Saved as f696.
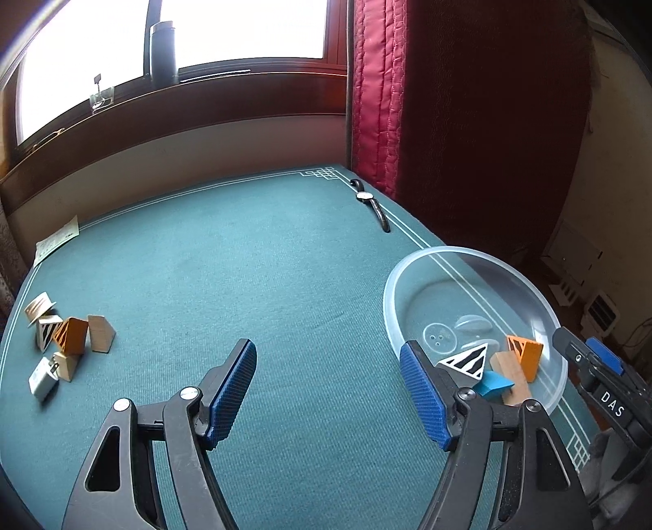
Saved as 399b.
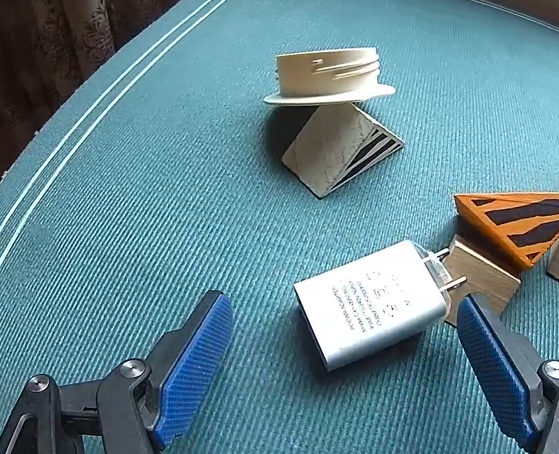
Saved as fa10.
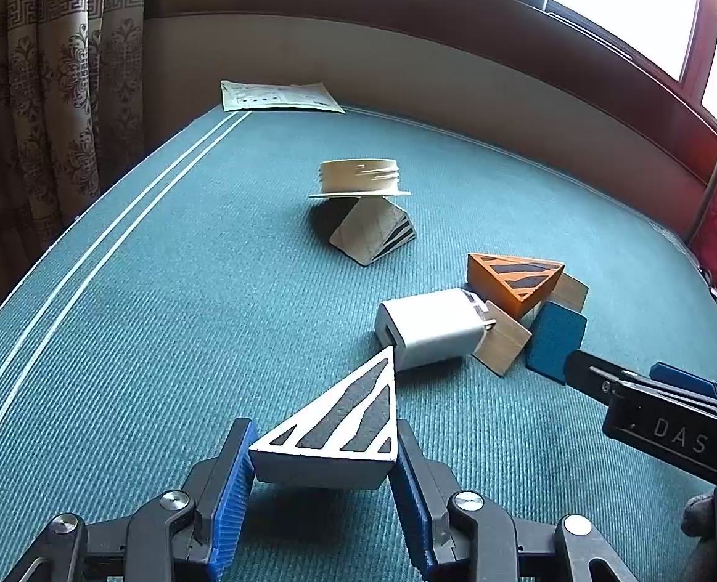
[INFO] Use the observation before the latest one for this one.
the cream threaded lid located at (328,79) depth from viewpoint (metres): 0.144
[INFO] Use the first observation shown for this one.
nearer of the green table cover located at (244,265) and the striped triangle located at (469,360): striped triangle
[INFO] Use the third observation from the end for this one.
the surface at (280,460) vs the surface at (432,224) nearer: surface at (280,460)
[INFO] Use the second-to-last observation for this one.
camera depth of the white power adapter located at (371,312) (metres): 0.104
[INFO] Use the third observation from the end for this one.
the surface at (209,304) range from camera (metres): 0.242
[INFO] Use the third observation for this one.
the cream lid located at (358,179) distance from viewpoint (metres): 0.219
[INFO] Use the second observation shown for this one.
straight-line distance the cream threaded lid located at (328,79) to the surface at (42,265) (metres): 0.156
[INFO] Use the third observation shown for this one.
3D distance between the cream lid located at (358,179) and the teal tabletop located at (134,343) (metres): 0.152
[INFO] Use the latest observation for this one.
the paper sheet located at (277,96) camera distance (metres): 0.427
